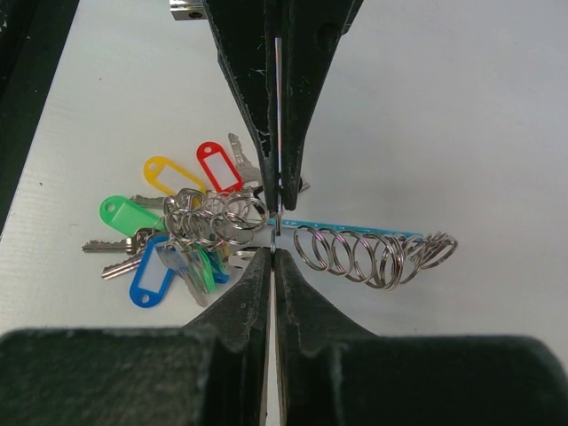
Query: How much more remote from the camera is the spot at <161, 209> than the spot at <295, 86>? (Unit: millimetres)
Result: by 140 mm
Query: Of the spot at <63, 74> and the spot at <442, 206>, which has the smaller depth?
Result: I'd say the spot at <63, 74>.
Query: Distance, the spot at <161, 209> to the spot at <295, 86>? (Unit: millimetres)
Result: About 172 mm, straight-line.
